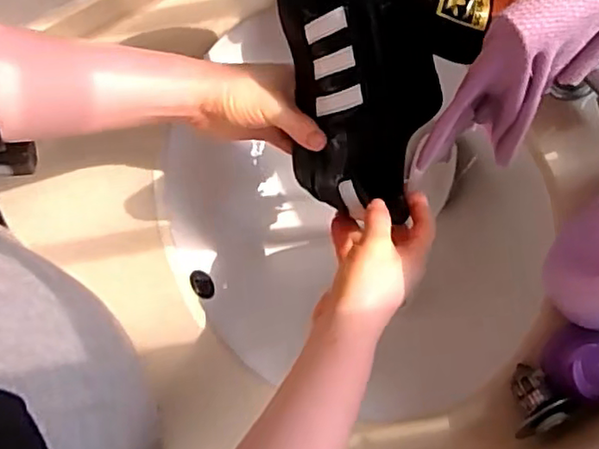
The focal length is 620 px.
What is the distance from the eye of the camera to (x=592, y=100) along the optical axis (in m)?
0.53

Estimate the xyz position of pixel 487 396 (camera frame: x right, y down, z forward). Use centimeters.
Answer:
(16.2, 14.4, 52.3)

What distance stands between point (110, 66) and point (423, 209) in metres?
0.26

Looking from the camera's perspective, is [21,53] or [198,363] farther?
[198,363]

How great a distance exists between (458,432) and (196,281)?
0.924ft

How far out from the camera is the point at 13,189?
2.025ft

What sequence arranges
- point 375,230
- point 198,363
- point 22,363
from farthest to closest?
point 198,363, point 375,230, point 22,363

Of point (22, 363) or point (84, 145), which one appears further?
point (84, 145)

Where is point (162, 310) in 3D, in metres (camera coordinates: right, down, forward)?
(-0.115, 0.073, 0.583)

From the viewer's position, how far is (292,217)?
714mm

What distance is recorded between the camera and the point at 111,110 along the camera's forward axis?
469 millimetres

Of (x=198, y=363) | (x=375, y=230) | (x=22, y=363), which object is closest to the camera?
(x=22, y=363)

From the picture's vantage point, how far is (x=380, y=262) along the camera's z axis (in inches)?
17.97

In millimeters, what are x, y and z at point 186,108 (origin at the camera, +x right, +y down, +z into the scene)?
(-84, -93, 494)

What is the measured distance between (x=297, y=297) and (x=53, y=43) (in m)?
0.34

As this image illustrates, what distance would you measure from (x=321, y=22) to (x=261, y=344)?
0.31 m

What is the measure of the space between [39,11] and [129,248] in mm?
224

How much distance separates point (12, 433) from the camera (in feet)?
1.18

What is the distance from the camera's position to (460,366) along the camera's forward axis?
87.8 cm

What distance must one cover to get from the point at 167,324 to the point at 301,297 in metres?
0.14

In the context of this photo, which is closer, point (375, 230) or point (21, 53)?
point (21, 53)

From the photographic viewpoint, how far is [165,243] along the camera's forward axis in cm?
58.3

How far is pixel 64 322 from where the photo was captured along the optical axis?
458mm
